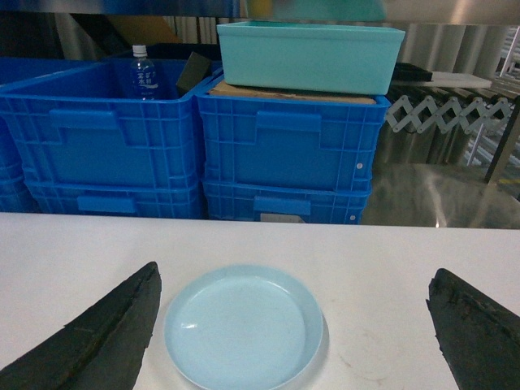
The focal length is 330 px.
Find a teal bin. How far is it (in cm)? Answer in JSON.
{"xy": [309, 55], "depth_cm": 54.7}
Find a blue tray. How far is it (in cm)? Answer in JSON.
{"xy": [244, 327], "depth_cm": 38.6}
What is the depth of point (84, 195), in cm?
58.4
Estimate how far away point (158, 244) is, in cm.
52.1
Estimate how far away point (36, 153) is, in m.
0.554
